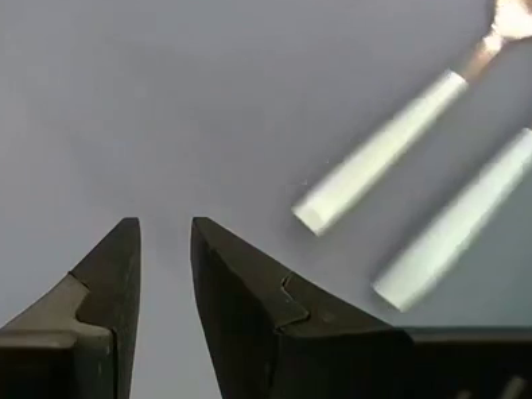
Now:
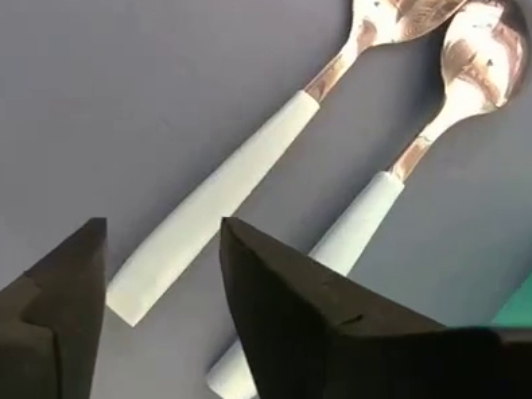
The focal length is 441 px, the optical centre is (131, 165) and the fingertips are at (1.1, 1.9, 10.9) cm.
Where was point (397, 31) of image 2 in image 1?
out of view
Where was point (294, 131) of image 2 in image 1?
[443, 102]
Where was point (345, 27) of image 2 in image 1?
[488, 24]
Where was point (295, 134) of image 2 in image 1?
[445, 104]
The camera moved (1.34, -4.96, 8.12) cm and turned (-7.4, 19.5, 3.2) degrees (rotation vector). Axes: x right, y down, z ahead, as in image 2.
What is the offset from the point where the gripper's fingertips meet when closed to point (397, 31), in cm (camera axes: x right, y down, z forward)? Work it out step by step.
Match in image 1: out of view, so can't triangulate
Depth by eye: about 13.1 cm
Right of the camera = (x - centre x) * depth / focal length = (397 - 131) * 13.1 / 441 = 7.9 cm
Down from the camera = (y - centre y) * depth / focal length = (31 - 165) * 13.1 / 441 = -4.0 cm
From the fingertips = (right, down, depth) - fingertips = (7.9, -4.0, 13.1) - (1.1, 1.9, 10.9) = (6.8, -5.9, 2.2) cm
Is that point where the fingertips would close? no
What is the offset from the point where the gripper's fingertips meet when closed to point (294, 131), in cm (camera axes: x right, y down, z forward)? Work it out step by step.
Match in image 1: (443, 102)
Lens distortion: small
Without the rotation = (443, 102) rotated by (7.4, -19.5, -3.2) degrees = (256, 45)
Disparity in y = 45 - 131 = -86 px
Pixels from centre = 45 - 165 = -120 px
Depth = (focal length * move down - pixels from centre * move ahead) / disparity = (441 * (-4.96) - (-120) * 8.12) / (-86) = (-2187.36 - (-974.4)) / (-86) = -1212.96 / (-86) = 14.1 cm
Right of the camera = (x - centre x) * depth / focal length = (294 - 131) * 14.1 / 441 = 5.2 cm
Down from the camera = (y - centre y) * depth / focal length = (131 - 165) * 14.1 / 441 = -1.1 cm
From the fingertips = (right, down, depth) - fingertips = (5.2, -1.1, 14.1) - (1.1, 1.9, 10.9) = (4.1, -3.0, 3.2) cm
Is that point where the fingertips would close? no
